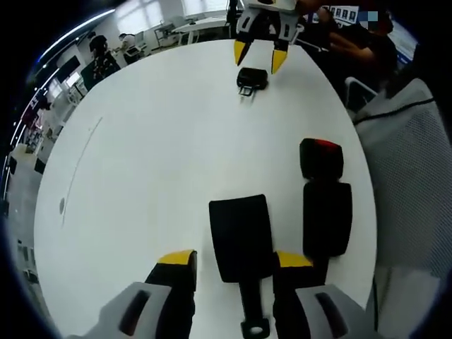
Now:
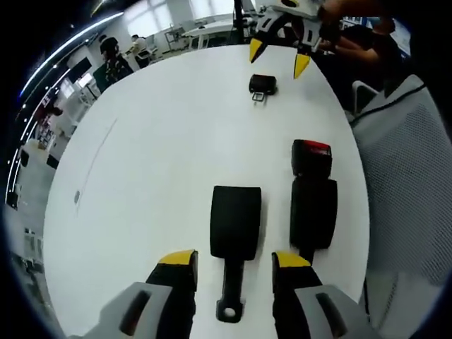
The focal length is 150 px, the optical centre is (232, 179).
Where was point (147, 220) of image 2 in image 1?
[135, 235]
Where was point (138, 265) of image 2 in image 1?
hidden
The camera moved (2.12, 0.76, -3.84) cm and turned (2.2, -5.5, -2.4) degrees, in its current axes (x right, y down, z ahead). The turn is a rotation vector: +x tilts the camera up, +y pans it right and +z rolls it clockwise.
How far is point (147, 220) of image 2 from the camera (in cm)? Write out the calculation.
Match in image 1: (135, 235)
Lens distortion: too large to triangulate
Estimated depth ≈ 19.3 cm
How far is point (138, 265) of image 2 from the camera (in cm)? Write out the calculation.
Match in image 1: hidden, so can't triangulate
Estimated depth ≈ 16.5 cm
